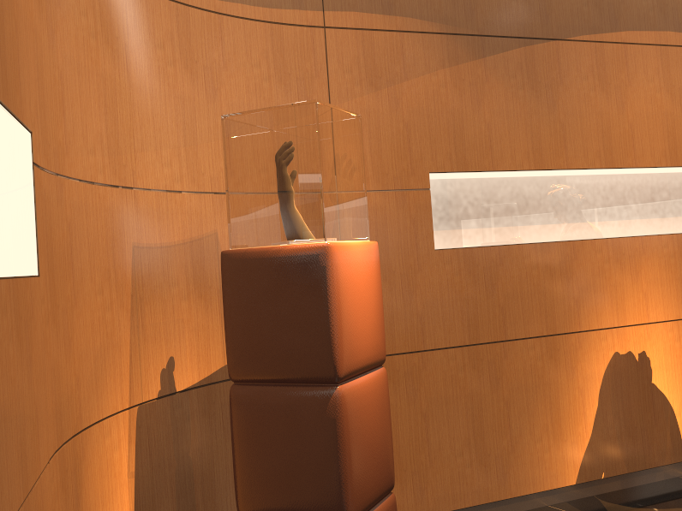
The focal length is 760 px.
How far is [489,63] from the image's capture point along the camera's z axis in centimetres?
415

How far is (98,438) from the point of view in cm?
260

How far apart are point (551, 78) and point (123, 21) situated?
8.10 ft

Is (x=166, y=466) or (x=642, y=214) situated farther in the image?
(x=642, y=214)

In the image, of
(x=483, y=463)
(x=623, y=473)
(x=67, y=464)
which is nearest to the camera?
(x=67, y=464)

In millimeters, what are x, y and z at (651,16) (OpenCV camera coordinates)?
(1880, -1449, 4630)

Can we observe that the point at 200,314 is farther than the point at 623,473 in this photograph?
No

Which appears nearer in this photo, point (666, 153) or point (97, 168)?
point (97, 168)

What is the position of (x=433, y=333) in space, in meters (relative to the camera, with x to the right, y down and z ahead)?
(0.48, 0.40, 3.96)

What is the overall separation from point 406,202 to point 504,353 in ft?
3.24

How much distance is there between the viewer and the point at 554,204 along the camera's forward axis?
4304 millimetres

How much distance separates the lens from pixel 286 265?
8.68 ft

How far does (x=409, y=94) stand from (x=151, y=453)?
2.18 metres

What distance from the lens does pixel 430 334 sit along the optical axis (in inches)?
156

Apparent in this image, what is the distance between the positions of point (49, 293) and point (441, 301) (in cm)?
225

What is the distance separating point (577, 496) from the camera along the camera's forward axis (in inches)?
172

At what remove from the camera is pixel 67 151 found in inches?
97.4

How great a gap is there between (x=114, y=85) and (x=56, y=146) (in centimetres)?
56

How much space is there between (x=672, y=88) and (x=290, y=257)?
316 centimetres

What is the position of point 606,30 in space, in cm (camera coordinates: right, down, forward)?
(156, -133, 449)

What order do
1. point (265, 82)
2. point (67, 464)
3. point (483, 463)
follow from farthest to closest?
point (483, 463) > point (265, 82) > point (67, 464)

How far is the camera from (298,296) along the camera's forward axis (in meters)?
2.63

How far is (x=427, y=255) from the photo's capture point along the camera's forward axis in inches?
156
